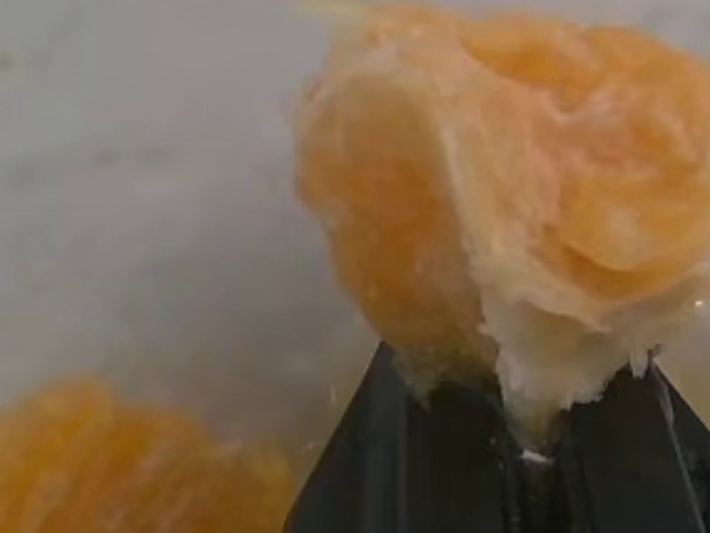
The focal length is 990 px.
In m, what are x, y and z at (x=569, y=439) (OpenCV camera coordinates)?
(0.016, 0.013, 0.072)

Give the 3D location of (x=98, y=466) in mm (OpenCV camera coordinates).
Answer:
(-22, 17, 85)

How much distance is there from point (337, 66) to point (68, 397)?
0.124 ft

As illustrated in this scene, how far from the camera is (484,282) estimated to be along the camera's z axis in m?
0.07

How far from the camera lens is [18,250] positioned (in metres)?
0.13

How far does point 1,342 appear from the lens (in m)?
0.12

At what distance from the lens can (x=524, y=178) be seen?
7.4 centimetres

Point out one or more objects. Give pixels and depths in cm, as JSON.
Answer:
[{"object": "orange segments", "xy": [511, 183], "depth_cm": 7.3}]

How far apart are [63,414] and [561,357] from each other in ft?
0.14

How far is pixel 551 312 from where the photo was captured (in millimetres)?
72

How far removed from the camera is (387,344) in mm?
83

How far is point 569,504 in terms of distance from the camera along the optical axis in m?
0.07

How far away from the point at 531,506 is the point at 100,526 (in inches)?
1.40

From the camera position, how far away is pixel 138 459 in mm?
86

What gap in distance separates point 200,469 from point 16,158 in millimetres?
63
